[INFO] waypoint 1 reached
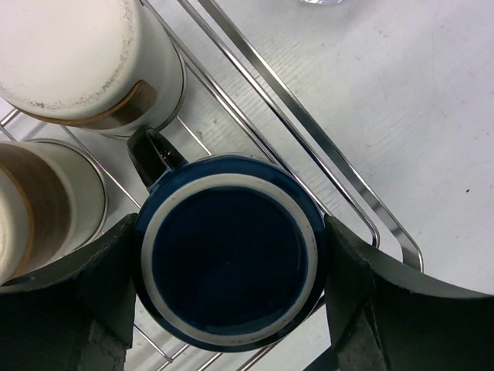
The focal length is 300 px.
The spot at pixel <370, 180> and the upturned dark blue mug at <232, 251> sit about 155 mm from each other.
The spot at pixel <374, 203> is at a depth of 233 mm.
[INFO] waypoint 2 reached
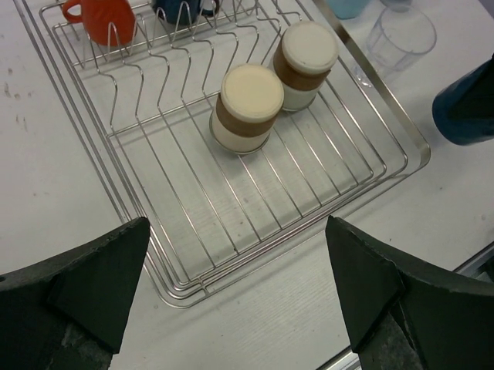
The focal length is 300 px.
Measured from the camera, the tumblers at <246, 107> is 293 mm away.
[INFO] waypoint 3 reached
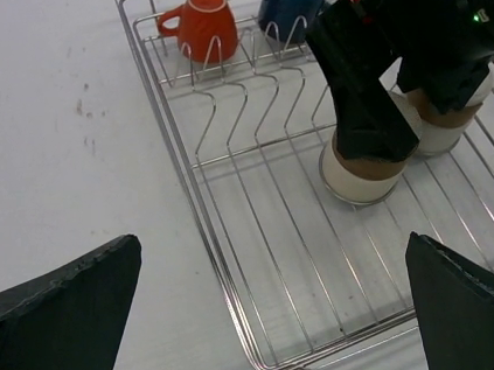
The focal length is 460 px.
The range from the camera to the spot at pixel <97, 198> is 445 mm.
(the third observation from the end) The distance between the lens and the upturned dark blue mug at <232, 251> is 115 mm.
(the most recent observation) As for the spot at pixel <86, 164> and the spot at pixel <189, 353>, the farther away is the spot at pixel <86, 164>.
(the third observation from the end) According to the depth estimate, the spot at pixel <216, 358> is 236 mm from the camera.
